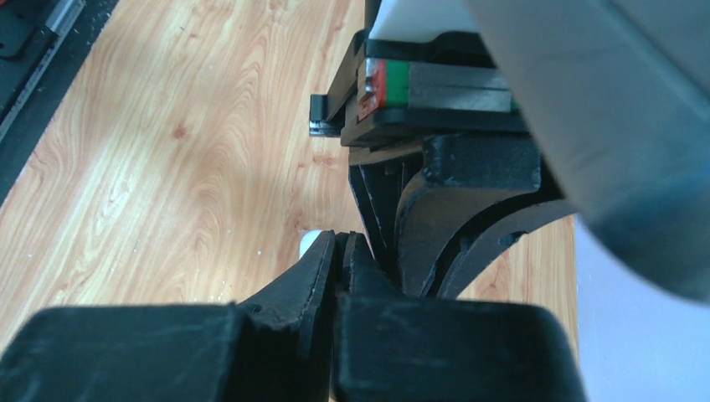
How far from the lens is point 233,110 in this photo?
43.2 centimetres

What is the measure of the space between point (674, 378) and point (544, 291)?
157mm

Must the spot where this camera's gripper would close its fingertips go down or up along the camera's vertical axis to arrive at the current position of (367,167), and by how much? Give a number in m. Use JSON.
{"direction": "up", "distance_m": 0.030}

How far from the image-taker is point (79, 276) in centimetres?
33.4

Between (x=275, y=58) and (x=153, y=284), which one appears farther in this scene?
(x=275, y=58)

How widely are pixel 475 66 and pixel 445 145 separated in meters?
0.015

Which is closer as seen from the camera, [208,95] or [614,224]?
[614,224]

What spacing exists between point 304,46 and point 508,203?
46.8cm

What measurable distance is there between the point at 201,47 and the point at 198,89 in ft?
0.195

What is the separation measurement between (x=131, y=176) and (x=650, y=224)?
427 millimetres

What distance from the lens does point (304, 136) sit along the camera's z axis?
45.5cm

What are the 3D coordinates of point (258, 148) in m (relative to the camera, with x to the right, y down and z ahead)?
(-0.111, -0.060, 0.429)

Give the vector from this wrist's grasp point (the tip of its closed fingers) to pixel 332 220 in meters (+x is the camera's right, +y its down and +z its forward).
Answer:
(-0.017, 0.008, 0.287)

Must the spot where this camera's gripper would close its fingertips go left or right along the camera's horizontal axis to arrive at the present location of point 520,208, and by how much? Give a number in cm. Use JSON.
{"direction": "right", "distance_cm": 4.6}

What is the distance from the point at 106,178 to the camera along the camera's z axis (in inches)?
14.35

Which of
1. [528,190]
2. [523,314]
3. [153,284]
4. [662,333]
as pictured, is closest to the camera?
[523,314]

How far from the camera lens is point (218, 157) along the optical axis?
0.411 metres

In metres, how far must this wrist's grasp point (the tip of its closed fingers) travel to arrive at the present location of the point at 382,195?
0.030

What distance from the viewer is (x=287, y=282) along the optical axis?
91 millimetres

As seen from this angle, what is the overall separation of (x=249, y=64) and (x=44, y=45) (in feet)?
0.698

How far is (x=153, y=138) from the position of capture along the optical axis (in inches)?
15.40

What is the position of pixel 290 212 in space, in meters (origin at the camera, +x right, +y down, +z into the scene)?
(-0.071, 0.016, 0.422)

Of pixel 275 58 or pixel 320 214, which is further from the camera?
pixel 275 58

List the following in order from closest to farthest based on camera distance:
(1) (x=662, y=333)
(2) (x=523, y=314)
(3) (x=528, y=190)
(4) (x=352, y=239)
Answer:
(2) (x=523, y=314), (3) (x=528, y=190), (4) (x=352, y=239), (1) (x=662, y=333)

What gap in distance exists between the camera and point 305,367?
62 mm

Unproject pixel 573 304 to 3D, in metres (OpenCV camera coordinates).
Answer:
(0.329, 0.157, 0.528)

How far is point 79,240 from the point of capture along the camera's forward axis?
0.342 meters
